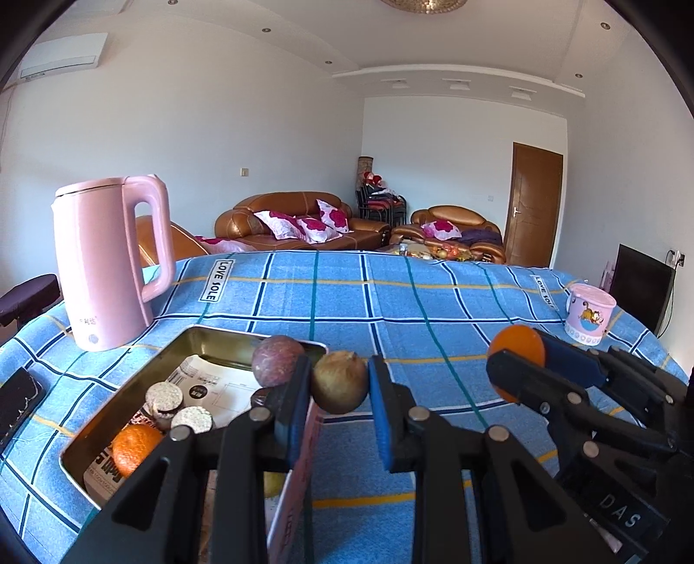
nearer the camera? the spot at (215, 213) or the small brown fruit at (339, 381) small brown fruit at (339, 381)
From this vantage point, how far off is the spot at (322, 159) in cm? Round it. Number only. 342
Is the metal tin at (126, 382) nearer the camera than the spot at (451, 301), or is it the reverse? metal tin at (126, 382)
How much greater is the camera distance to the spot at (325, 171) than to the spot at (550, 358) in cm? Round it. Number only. 343
